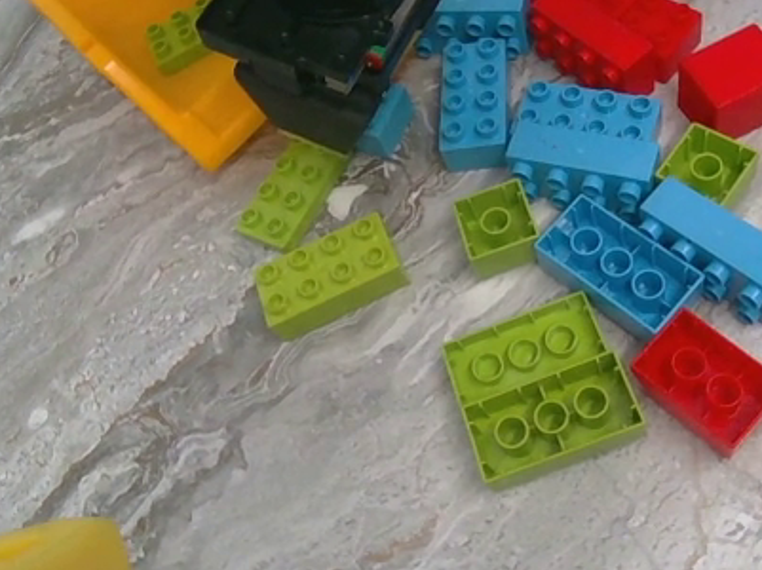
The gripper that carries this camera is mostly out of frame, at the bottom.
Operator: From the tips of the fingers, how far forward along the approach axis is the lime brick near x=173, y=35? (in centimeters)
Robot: 38.2 centimeters.
